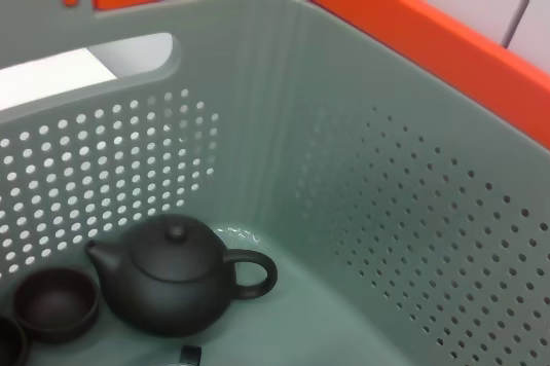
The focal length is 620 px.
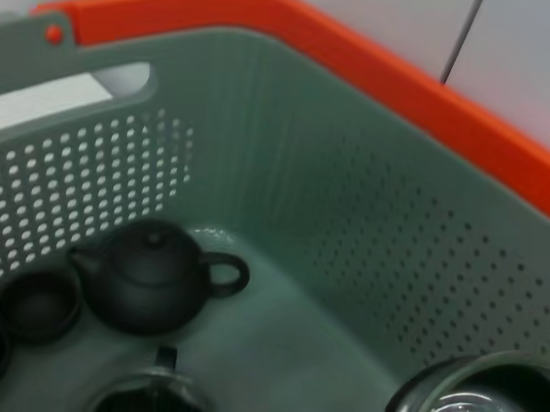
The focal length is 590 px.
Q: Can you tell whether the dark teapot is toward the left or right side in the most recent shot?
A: Left.
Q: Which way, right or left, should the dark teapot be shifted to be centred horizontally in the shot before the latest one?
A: Right.
